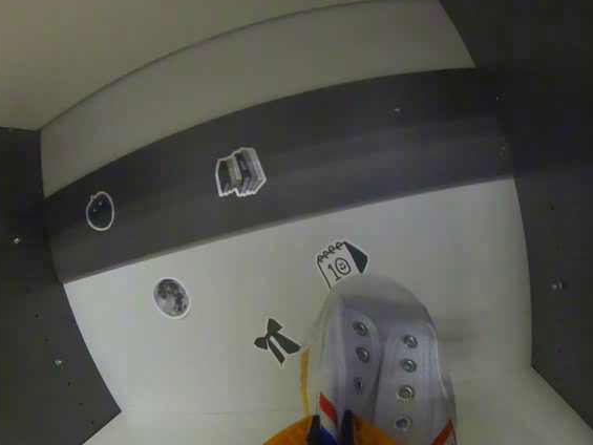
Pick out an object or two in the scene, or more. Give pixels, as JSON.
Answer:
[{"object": "white shoe", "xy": [385, 364]}]

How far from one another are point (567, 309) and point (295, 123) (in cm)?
26.1

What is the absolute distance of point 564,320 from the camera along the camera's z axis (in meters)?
0.17

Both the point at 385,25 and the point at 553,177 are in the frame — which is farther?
the point at 385,25

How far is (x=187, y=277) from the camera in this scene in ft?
0.94

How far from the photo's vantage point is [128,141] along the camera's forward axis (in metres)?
0.30

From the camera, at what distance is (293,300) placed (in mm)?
268

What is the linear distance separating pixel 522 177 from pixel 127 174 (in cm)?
34.6

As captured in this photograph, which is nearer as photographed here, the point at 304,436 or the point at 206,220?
the point at 304,436

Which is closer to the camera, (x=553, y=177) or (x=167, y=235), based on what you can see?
(x=553, y=177)

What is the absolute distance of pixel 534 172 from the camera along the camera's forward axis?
19.7cm

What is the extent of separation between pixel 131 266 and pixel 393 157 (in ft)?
0.85

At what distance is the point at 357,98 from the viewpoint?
25.8 cm

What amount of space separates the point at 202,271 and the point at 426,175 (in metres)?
0.21

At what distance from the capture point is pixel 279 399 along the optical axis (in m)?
0.27

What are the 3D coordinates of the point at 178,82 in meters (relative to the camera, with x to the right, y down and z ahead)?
(-0.115, -0.158, 0.289)

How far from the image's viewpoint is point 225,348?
28.0 cm

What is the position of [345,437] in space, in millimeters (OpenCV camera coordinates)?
(18, 93, 104)
